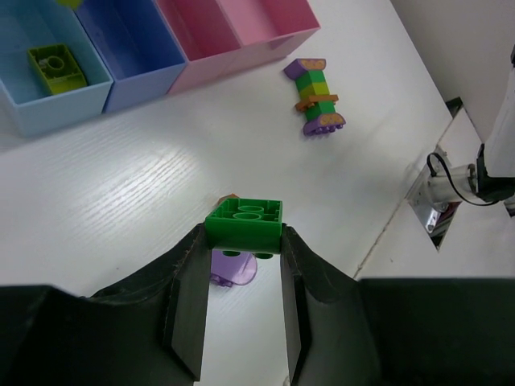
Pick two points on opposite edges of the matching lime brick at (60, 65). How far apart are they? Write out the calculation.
Real span ≈ 3.4 cm
Opposite edges: (40, 78), (74, 58)
Apparent span = √((74 − 40)² + (78 − 58)²) = 39 px
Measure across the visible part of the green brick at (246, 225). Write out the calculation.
Real span ≈ 3.2 cm
Opposite edges: (204, 222), (281, 228)
Apparent span = √((281 − 204)² + (228 − 222)²) = 77 px
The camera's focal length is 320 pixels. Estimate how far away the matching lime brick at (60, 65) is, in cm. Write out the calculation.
Depth = focal length × real span / apparent span = 320 × 3.4 / 39 = 27.9 cm
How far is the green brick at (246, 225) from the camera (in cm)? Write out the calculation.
Depth = focal length × real span / apparent span = 320 × 3.2 / 77 = 13.3 cm
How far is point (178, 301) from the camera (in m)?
0.08
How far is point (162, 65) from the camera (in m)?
0.33
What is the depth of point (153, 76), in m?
0.29
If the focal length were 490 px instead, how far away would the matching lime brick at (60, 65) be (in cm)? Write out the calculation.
Depth = focal length × real span / apparent span = 490 × 3.4 / 39 = 42.7 cm
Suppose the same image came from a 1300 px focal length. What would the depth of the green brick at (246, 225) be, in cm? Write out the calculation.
Depth = focal length × real span / apparent span = 1300 × 3.2 / 77 = 54.0 cm
